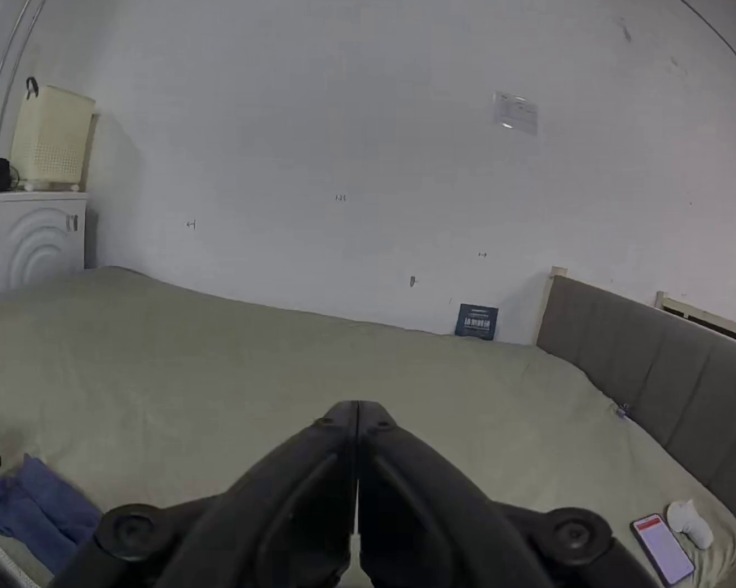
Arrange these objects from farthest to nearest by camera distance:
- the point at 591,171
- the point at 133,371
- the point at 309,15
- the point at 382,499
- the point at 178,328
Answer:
the point at 591,171 > the point at 309,15 > the point at 178,328 > the point at 133,371 > the point at 382,499

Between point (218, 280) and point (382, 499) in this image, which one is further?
point (218, 280)

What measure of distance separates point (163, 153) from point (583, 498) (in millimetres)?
1786

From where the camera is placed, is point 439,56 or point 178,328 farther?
point 439,56

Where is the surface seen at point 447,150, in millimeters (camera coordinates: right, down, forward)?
(318, -562, 1128)

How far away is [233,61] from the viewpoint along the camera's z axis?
103.5 centimetres

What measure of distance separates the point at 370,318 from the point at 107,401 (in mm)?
986

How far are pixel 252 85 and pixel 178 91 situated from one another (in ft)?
1.272

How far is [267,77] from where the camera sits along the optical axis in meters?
1.058

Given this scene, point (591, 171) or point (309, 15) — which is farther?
point (591, 171)

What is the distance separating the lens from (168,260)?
1.232m

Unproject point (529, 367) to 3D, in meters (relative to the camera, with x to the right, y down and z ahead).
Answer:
(0.525, 0.248, 0.931)

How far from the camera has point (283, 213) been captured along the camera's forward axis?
3.899 feet

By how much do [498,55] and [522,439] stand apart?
1419 millimetres

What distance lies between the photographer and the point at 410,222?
119.4 cm

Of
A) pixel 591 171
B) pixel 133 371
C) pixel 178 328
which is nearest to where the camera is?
pixel 133 371

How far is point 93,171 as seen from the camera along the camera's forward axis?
3.731 feet

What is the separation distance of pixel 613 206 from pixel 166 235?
2079 millimetres

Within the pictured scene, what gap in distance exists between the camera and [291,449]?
3.06 inches

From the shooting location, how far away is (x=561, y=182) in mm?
1143

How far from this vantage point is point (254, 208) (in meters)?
1.184

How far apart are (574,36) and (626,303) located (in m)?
1.321

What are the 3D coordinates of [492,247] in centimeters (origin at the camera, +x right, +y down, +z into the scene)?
(50.7, -18.4, 121.2)
